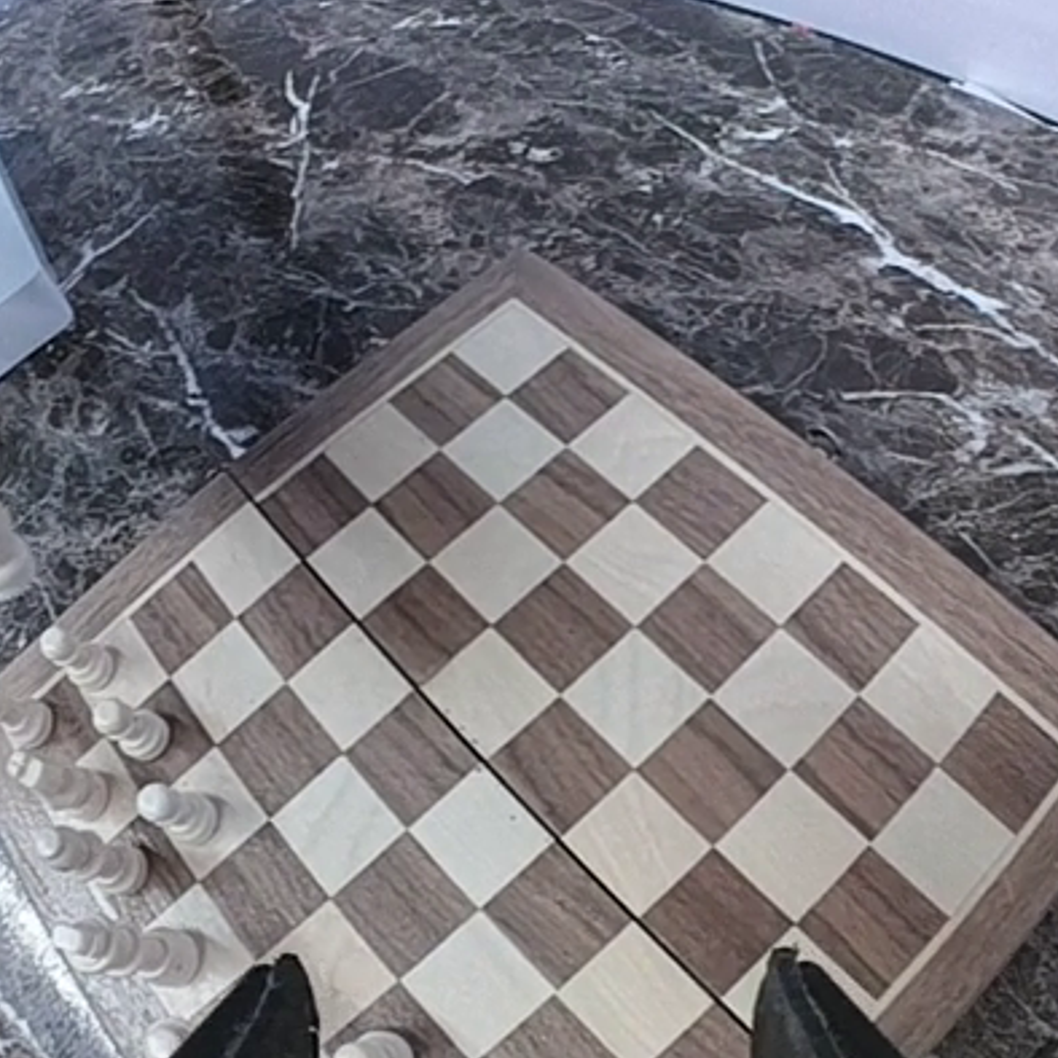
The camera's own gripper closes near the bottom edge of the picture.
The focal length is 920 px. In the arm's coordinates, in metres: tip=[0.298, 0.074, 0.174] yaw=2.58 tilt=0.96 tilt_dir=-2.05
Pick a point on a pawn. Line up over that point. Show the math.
Pawn: at (140, 731)
Where the gripper would land: (604, 1011)
Gap right in the picture ≈ -0.138 m
Gap up in the picture ≈ 0.078 m
Picture right, in the arm's axes = (cos(yaw), sin(yaw)) = (cos(2.58), sin(2.58)) = (-0.846, 0.533)
Picture up, in the arm's axes = (-sin(yaw), cos(yaw)) = (-0.533, -0.846)
Move = gap right × picture right + gap up × picture up = -0.138 × (-0.846, 0.533) + 0.078 × (-0.533, -0.846) = (0.075, -0.140) m
Goal = tip + move = (0.298, 0.074) + (0.075, -0.140) = (0.373, -0.066) m
Distance to move = √(0.075² + (-0.140)²) = 0.159 m
Lined up already (within 0.02 m)? 0.159 ≥ 0.02, so no
